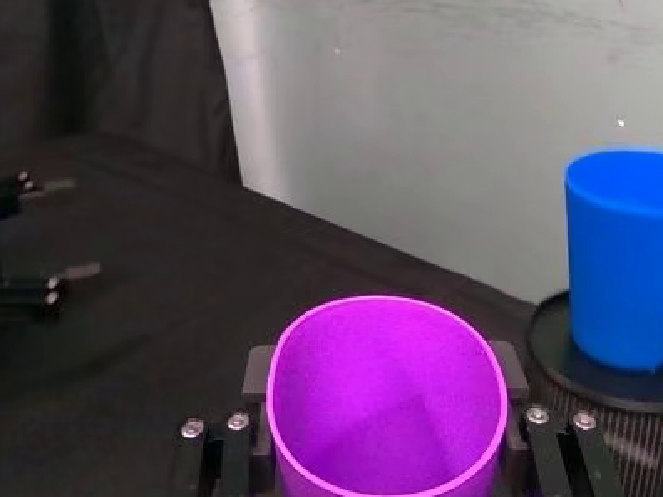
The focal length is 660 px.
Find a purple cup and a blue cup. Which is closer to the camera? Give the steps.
Purple cup: pixel (387, 395), depth ≈ 17.0 cm
Blue cup: pixel (625, 220), depth ≈ 25.1 cm
Depths: 17.0 < 25.1
Answer: purple cup
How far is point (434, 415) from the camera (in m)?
0.17
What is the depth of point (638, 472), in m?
0.27
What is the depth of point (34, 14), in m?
0.81
